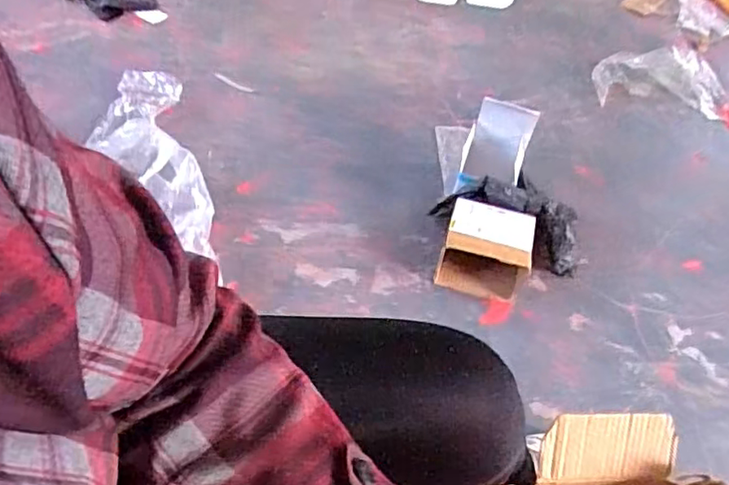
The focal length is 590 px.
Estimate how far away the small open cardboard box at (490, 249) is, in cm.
96.2
